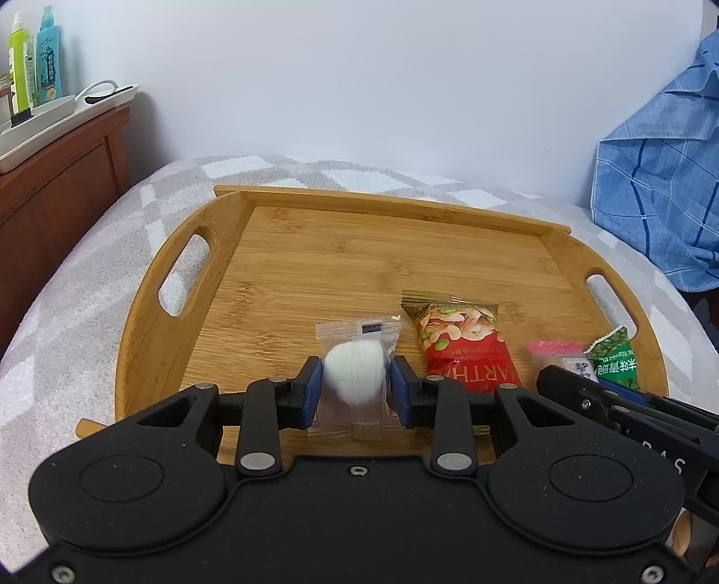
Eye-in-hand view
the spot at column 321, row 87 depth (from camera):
434 millimetres
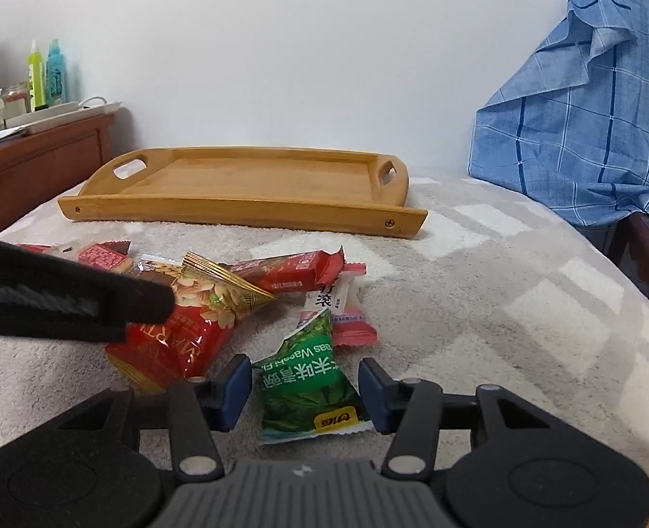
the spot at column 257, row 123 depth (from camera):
725 millimetres
